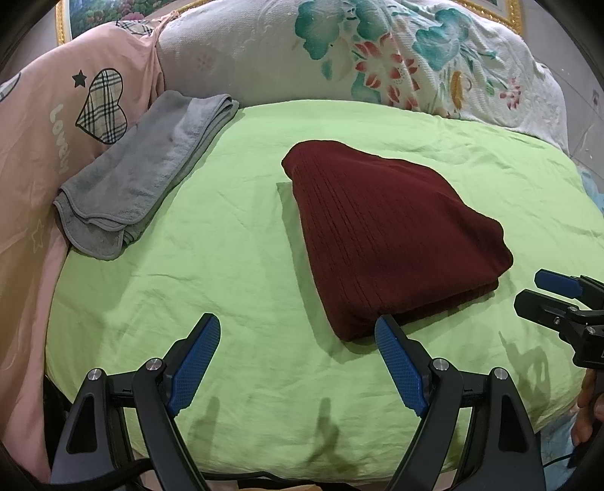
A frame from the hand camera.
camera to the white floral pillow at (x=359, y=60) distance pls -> 16.4 in
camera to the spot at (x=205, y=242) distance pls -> 11.7 in
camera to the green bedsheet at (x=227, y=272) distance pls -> 10.4 in
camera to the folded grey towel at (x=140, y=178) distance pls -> 13.4 in
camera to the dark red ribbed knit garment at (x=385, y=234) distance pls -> 7.5 in
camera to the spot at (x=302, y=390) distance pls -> 7.0 in
